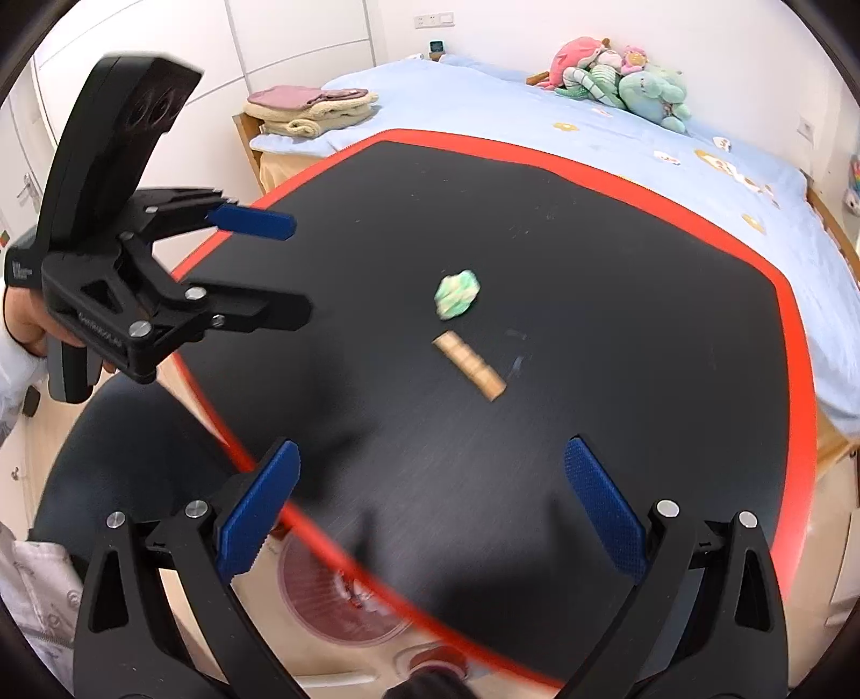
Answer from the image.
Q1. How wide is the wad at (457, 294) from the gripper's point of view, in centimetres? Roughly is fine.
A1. 4

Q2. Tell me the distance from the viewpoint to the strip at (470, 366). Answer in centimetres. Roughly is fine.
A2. 21

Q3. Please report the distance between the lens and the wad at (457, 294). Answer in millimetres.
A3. 234

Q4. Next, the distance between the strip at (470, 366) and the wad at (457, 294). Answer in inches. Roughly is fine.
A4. 2

